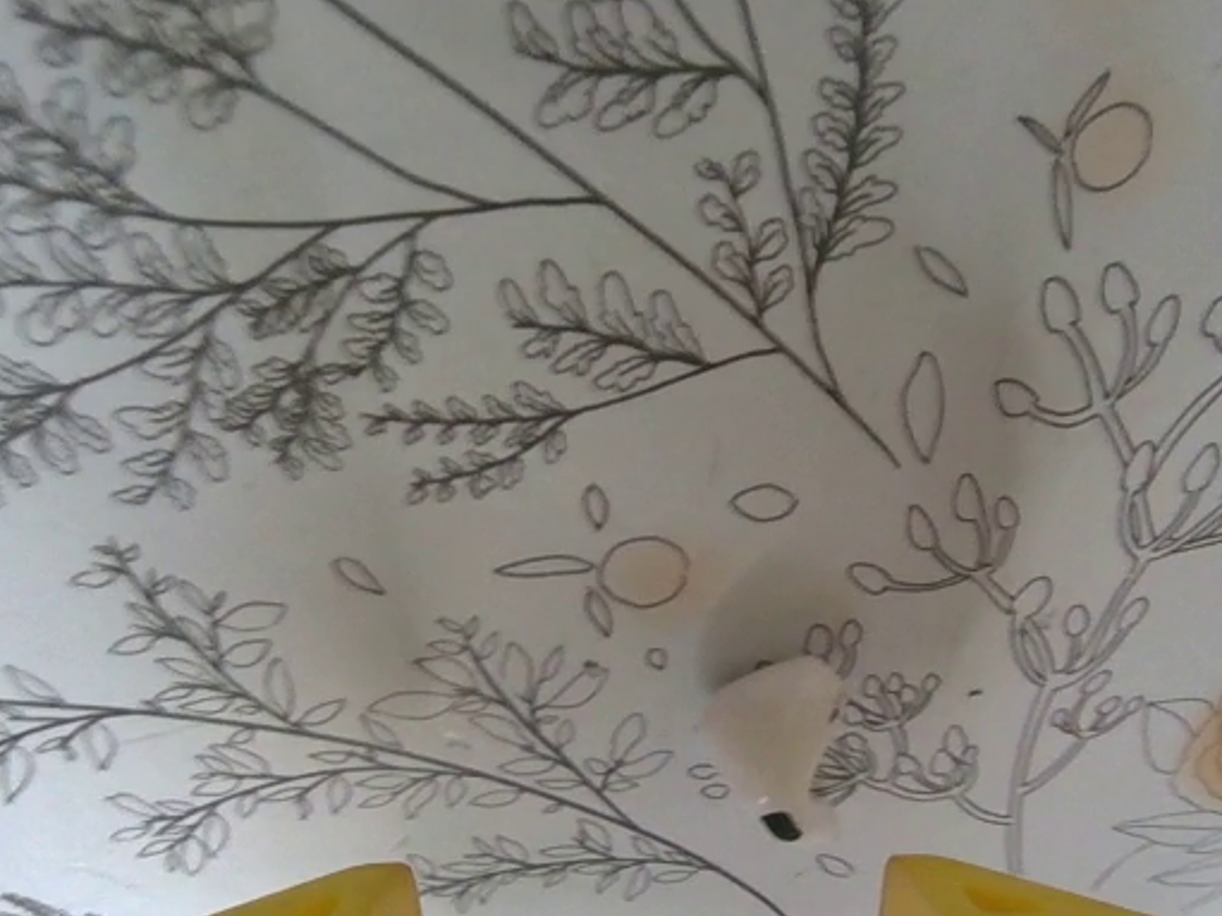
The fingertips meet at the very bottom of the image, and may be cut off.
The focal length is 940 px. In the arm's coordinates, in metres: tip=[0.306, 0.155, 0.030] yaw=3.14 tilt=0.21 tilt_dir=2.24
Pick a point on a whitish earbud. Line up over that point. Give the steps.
Whitish earbud: at (768, 725)
Spot straight below the gripper: (627, 756)
Offset right in the image ~ 0.016 m
Offset up in the image ~ 0.006 m
Image right, in the arm's axes = (cos(yaw), sin(yaw)) = (cos(3.14), sin(3.14)) = (-1.000, 0.002)
Image up, in the arm's axes = (-sin(yaw), cos(yaw)) = (-0.002, -1.000)
Move = offset right * image right + offset up * image up = 0.016 * (-1.000, 0.002) + 0.006 * (-0.002, -1.000) = (-0.016, -0.006) m
New position = tip + move = (0.306, 0.155) + (-0.016, -0.006) = (0.290, 0.149) m
Distance to move = sqrt((-0.016)**2 + (-0.006)**2) = 0.017 m
Lined up already (within 0.02 m)? 0.017 < 0.02, so yes
